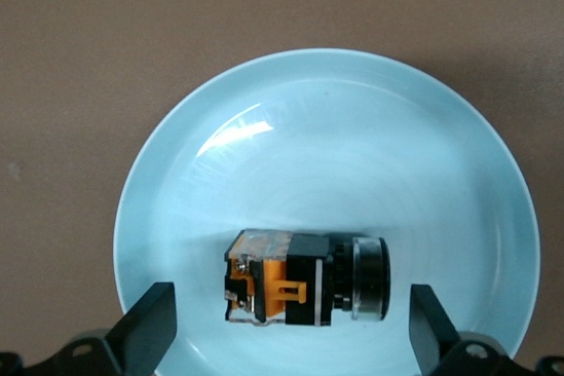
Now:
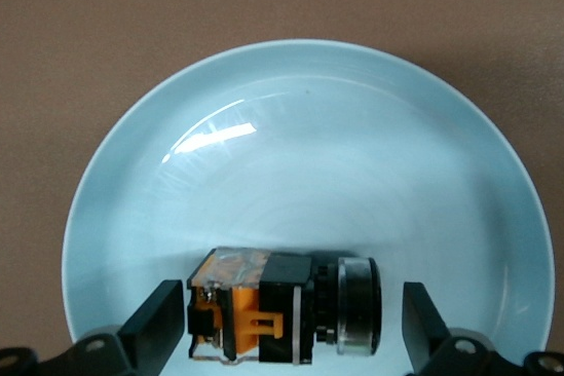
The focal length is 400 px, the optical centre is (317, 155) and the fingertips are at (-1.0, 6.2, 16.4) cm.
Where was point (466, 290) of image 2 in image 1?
[464, 267]
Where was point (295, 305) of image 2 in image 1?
[317, 275]
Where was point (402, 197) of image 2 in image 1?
[407, 186]
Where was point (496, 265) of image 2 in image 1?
[490, 246]
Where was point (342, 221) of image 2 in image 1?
[355, 206]
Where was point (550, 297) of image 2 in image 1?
[536, 273]
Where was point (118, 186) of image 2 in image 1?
[161, 175]
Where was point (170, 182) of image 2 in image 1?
[204, 171]
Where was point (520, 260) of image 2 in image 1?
[510, 241]
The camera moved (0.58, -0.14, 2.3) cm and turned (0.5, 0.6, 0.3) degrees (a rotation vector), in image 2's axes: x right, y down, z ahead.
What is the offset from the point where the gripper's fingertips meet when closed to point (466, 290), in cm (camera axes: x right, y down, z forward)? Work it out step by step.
In image 1: (464, 267)
Lens distortion: small
Corrected for the turn = (464, 267) rotated by (-0.5, -0.6, -0.3) degrees = (460, 270)
Disparity in y = 270 - 290 = -20 px
Pixels from centre = 270 - 155 = 115 px
Depth = (focal length * move down - pixels from centre * move ahead) / disparity = (400 * (-0.14) - 115 * 2.3) / (-20) = (-56 - 264.5) / (-20) = -320.5 / (-20) = 16.0 cm
Right of the camera = (x - centre x) * depth / focal length = (466 - 317) * 16.0 / 400 = 6.0 cm
Down from the camera = (y - centre y) * depth / focal length = (290 - 155) * 16.0 / 400 = 5.4 cm
From the fingertips = (right, down, depth) - fingertips = (6.0, 5.4, 16.0) - (-1.0, 6.2, 16.4) = (7.0, -0.8, -0.4) cm
Between the fingers? no
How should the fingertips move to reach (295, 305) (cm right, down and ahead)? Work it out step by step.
In image 1: (317, 275)
Lens distortion: small
Corrected for the turn = (317, 275) rotated by (-0.5, -0.6, -0.3) degrees = (313, 279)
Disparity in y = 279 - 305 = -26 px
Pixels from centre = 279 - 155 = 124 px
Depth = (focal length * move down - pixels from centre * move ahead) / disparity = (400 * (-0.14) - 124 * 2.3) / (-26) = (-56 - 285.2) / (-26) = -341.2 / (-26) = 13.1 cm
Right of the camera = (x - centre x) * depth / focal length = (295 - 317) * 13.1 / 400 = -0.7 cm
Down from the camera = (y - centre y) * depth / focal length = (305 - 155) * 13.1 / 400 = 4.9 cm
From the fingertips = (right, down, depth) - fingertips = (-0.7, 4.9, 13.1) - (-1.0, 6.2, 16.4) = (0.3, -1.3, -3.3) cm
Between the fingers? maybe
